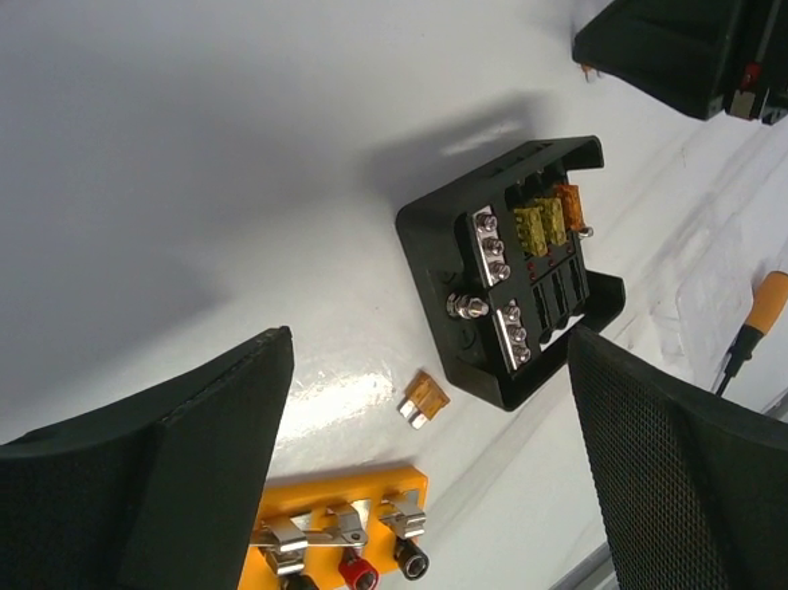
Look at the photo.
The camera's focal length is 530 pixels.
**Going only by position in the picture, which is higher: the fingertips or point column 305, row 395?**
In the picture, the fingertips appear higher than point column 305, row 395.

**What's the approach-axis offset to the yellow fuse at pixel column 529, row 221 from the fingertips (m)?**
Close to 0.059 m.

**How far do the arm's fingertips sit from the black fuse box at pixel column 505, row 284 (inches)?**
Roughly 2.6 in.

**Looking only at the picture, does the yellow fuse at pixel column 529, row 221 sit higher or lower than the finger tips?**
In the picture, the yellow fuse at pixel column 529, row 221 appears higher than the finger tips.

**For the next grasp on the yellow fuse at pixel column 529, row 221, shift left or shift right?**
It's right for the yellow fuse at pixel column 529, row 221.

